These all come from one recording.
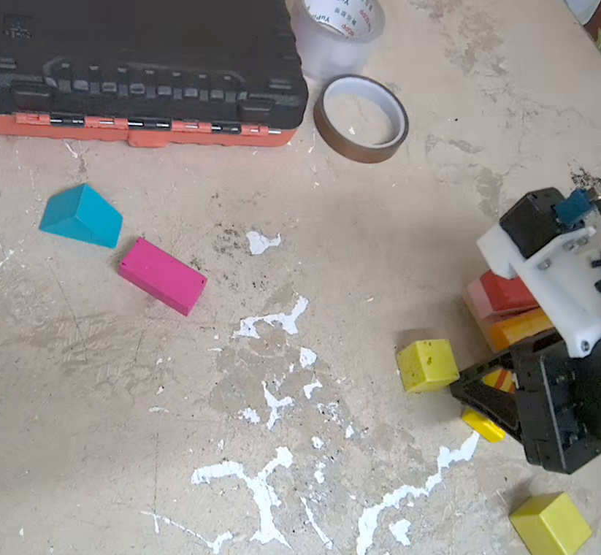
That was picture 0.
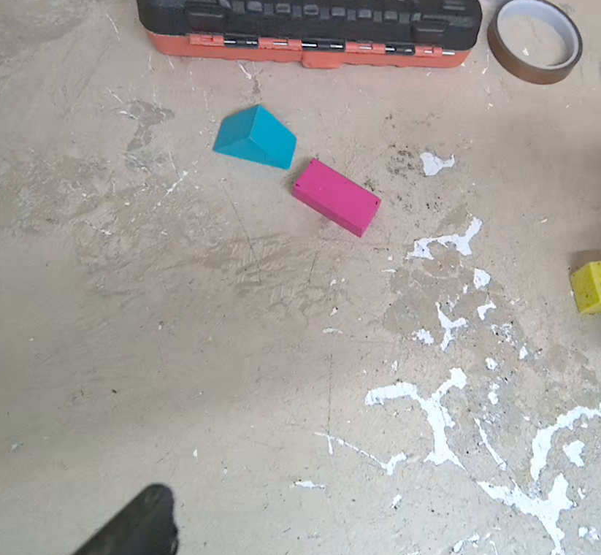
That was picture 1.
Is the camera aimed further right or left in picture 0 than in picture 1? Right
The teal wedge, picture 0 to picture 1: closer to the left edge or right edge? Right edge
